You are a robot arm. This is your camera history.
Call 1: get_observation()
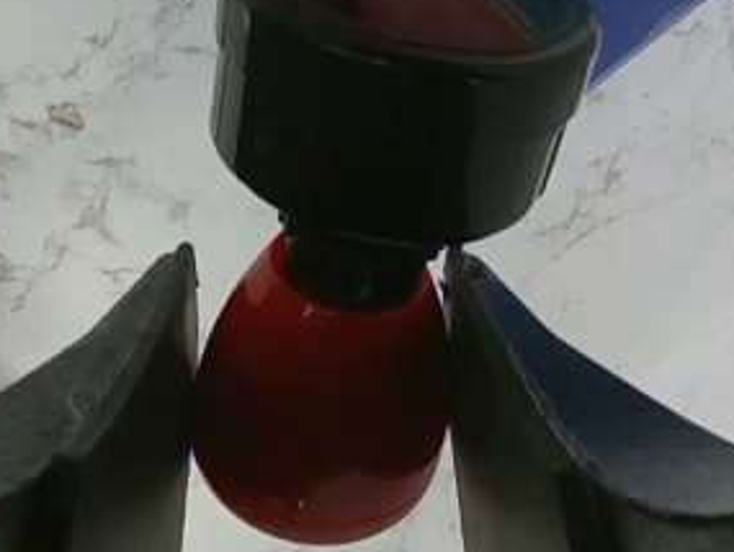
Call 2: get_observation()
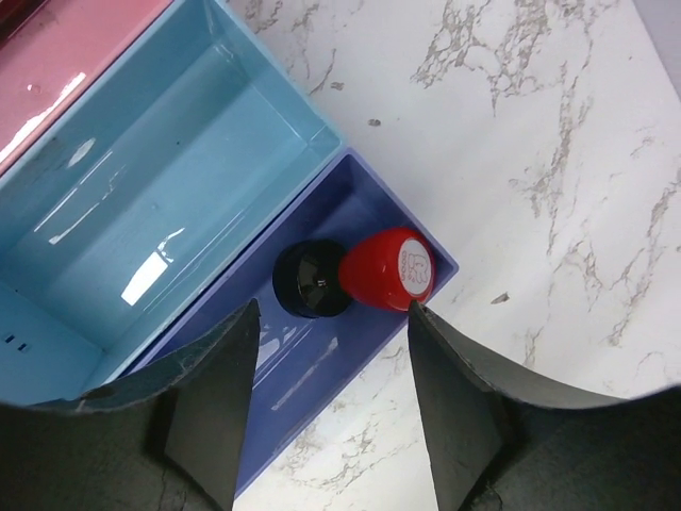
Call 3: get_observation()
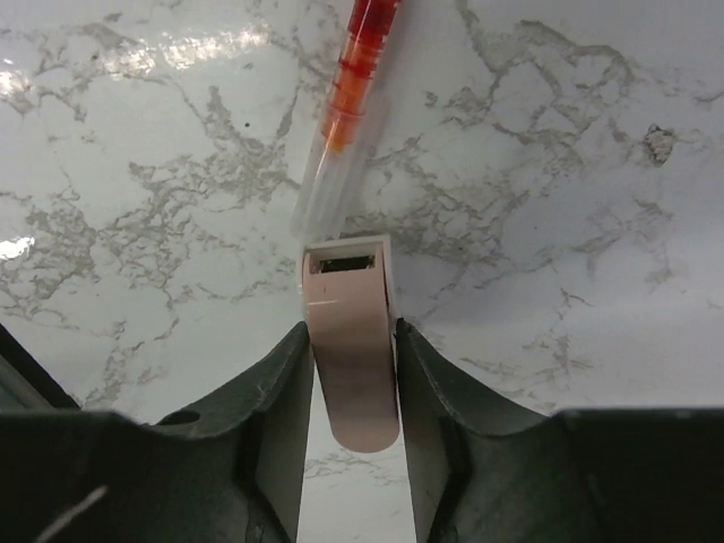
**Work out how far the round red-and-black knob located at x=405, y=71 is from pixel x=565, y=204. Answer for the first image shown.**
32.2 centimetres

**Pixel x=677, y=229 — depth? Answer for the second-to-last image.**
29.7 centimetres

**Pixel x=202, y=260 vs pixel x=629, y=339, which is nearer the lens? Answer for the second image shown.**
pixel x=202, y=260

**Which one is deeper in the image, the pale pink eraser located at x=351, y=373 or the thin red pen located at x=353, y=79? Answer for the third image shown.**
the pale pink eraser

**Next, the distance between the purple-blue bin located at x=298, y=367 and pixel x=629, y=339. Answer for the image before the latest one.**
25.5 centimetres

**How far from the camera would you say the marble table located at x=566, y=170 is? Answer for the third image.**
12.5 centimetres

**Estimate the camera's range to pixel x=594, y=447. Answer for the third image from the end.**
8.5 centimetres

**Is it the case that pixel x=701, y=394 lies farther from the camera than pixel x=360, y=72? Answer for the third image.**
yes

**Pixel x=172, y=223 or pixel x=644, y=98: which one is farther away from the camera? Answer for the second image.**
pixel x=644, y=98

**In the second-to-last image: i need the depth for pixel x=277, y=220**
15.7 centimetres

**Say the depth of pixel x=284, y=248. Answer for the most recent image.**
14.4 centimetres

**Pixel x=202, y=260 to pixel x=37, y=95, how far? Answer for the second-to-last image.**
10.6 centimetres

